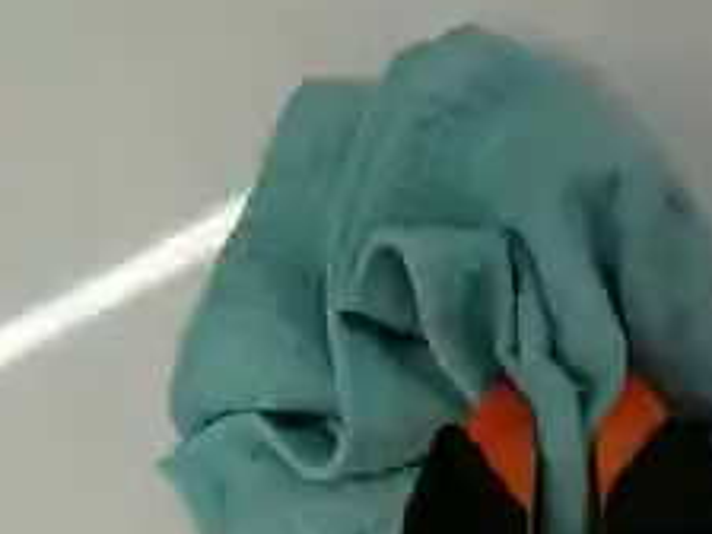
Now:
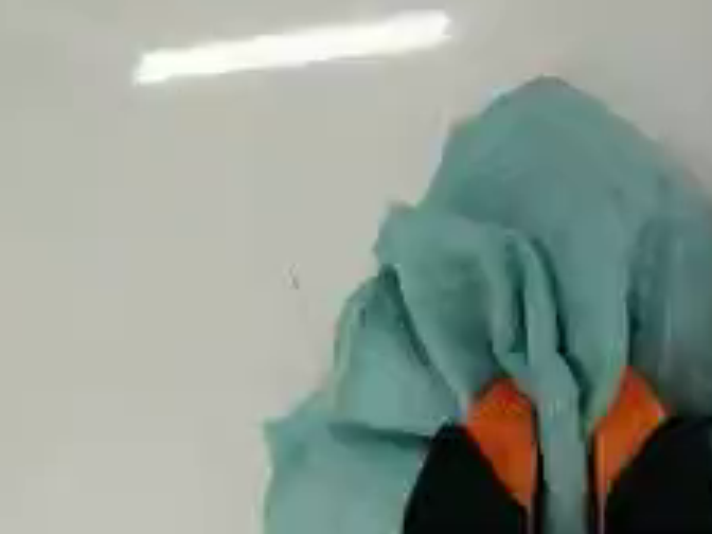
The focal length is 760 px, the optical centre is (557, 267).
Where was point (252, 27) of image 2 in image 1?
out of view
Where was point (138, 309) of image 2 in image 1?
out of view
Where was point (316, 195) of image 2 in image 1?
out of view
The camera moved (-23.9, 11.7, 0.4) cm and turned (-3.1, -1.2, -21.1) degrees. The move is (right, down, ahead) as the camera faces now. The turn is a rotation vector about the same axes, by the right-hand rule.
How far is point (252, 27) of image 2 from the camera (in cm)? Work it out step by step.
In image 1: out of view, so can't triangulate
Depth by eye ~ 30.9 cm
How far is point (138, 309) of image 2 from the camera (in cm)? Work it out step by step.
In image 1: out of view, so can't triangulate
Depth by eye ~ 31.5 cm
